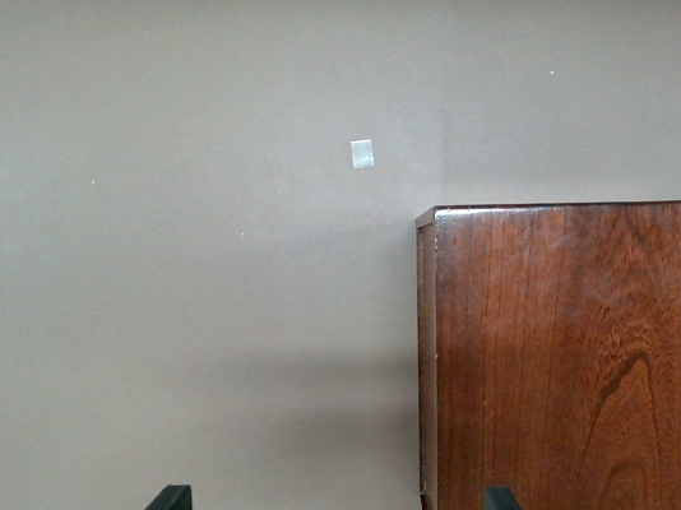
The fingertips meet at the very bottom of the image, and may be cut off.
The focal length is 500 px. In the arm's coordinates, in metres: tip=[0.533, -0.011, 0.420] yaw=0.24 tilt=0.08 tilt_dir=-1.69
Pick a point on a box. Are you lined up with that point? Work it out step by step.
Box: at (596, 408)
Where the gripper would land: (371, 307)
Offset right in the picture ≈ 0.178 m
Offset up in the picture ≈ -0.051 m
Picture right, in the arm's axes = (cos(yaw), sin(yaw)) = (cos(0.24), sin(0.24)) = (0.971, 0.238)
Picture up, in the arm's axes = (-sin(yaw), cos(yaw)) = (-0.238, 0.971)
Move = offset right · picture right + offset up · picture up = 0.178 · (0.971, 0.238) + (-0.051) · (-0.238, 0.971) = (0.185, -0.007) m
Target = tip + move = (0.533, -0.011) + (0.185, -0.007) = (0.718, -0.018) m
Distance to move = √(0.185² + (-0.007)²) = 0.185 m
Lined up (within 0.02 m)? 0.185 ≥ 0.02, so no
